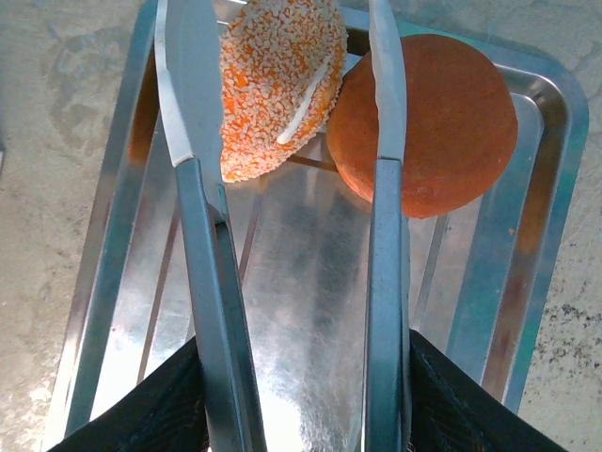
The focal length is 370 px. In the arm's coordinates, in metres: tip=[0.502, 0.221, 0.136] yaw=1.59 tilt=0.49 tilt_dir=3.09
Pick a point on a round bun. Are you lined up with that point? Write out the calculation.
Round bun: pixel (463, 126)
Going straight down, the gripper lands at: (300, 281)
Error right in the image ≈ 0.075 m
Error up in the image ≈ 0.078 m
Image right, in the arm's axes = (cos(yaw), sin(yaw)) = (cos(1.59), sin(1.59)) = (-0.019, 1.000)
Image up, in the arm's axes = (-sin(yaw), cos(yaw)) = (-1.000, -0.019)
Move = error right · image right + error up · image up = 0.075 · (-0.019, 1.000) + 0.078 · (-1.000, -0.019) = (-0.079, 0.074) m
New position = tip + move = (0.502, 0.221) + (-0.079, 0.074) = (0.423, 0.295) m
Length of the move = √((-0.079)² + 0.074²) = 0.108 m
Lined up (within 0.02 m)? 0.108 ≥ 0.02, so no
